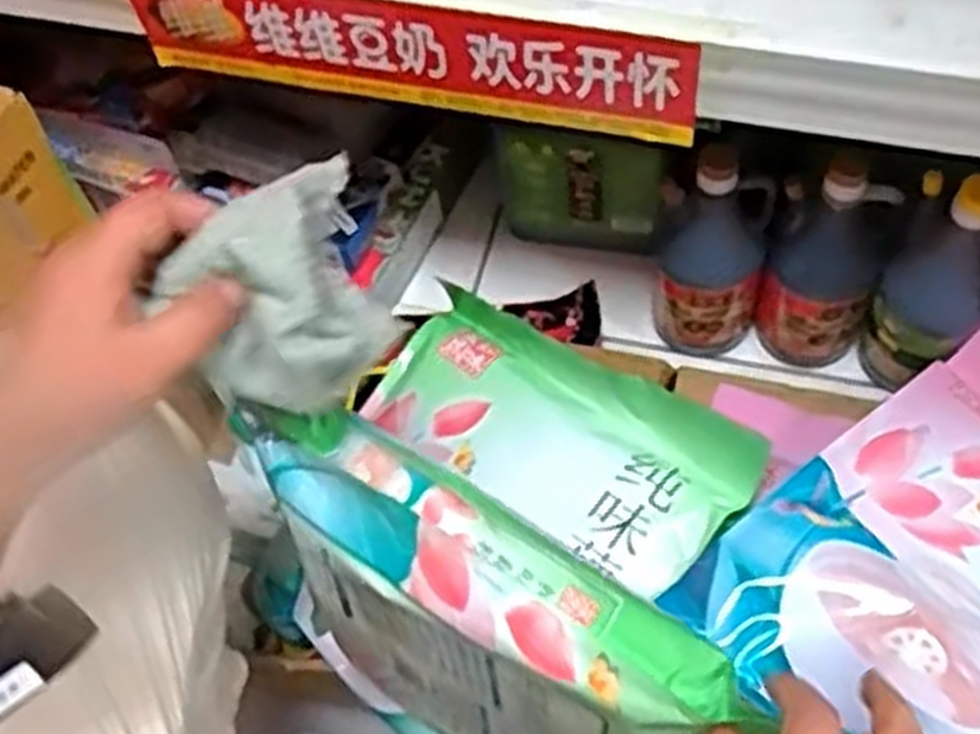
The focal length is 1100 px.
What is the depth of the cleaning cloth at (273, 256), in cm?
47.9
